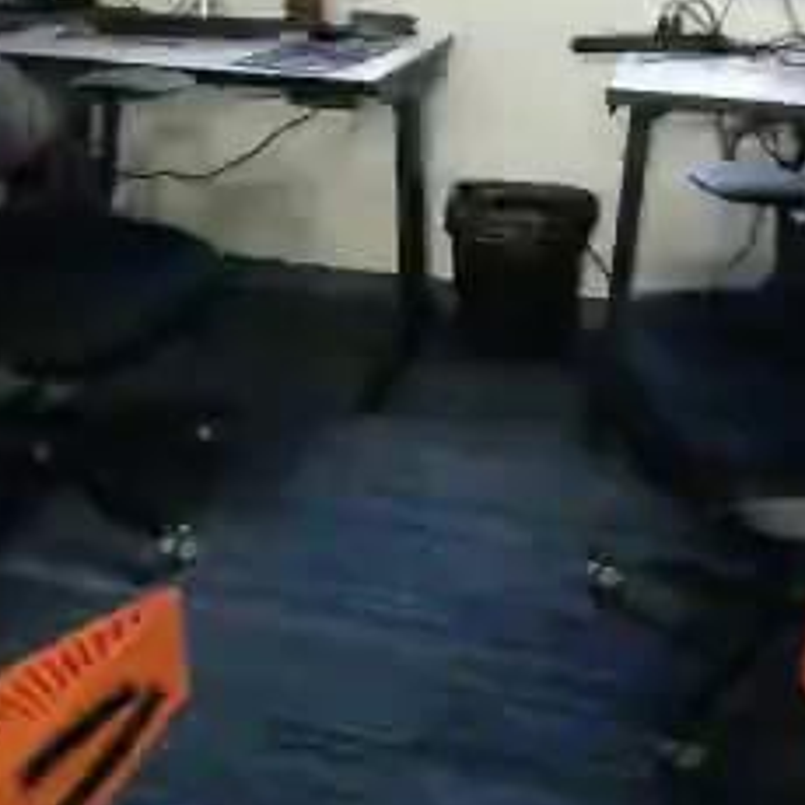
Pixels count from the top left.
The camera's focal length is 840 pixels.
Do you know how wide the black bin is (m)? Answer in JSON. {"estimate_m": 0.32}
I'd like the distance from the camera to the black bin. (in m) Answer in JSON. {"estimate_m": 2.03}
